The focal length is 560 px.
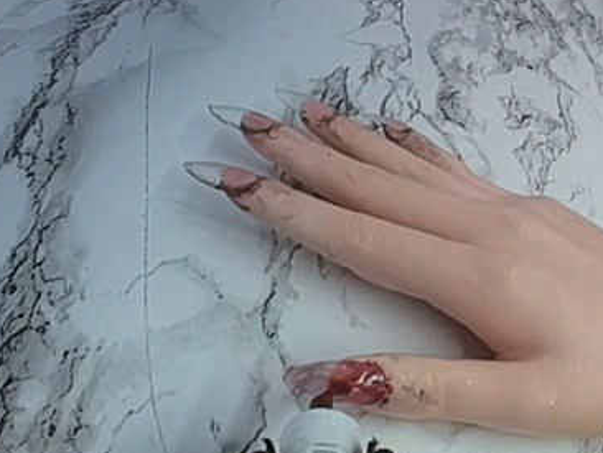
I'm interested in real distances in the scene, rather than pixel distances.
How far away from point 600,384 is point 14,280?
0.171 metres

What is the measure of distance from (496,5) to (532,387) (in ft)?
0.867

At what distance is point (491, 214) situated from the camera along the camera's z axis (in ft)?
0.528

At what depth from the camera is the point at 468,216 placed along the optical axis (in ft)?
0.530

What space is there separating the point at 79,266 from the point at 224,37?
0.430 feet

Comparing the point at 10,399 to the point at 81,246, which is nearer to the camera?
the point at 10,399

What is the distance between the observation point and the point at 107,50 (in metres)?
0.222

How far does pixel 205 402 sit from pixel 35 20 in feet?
0.626

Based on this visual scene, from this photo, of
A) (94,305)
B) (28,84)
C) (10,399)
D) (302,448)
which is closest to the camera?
(302,448)

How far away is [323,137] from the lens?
0.192 m

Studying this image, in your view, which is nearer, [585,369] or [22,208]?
[585,369]

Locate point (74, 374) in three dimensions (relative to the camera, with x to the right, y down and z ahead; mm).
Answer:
(-61, 41, 139)

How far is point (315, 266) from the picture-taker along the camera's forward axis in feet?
0.575

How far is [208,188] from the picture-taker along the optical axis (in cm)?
18.6

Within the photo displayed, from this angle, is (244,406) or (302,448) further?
(244,406)

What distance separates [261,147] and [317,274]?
0.045 m

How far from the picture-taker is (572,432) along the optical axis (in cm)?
13.8

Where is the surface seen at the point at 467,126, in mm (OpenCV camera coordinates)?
(73, -44, 234)

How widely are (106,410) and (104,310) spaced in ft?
0.099

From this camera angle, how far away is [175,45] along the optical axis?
23.1cm

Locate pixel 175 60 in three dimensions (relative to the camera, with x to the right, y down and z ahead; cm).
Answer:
(-5.4, -7.0, 22.5)

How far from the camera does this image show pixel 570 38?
0.314 metres

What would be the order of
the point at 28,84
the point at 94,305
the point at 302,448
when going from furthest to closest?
the point at 28,84 > the point at 94,305 > the point at 302,448
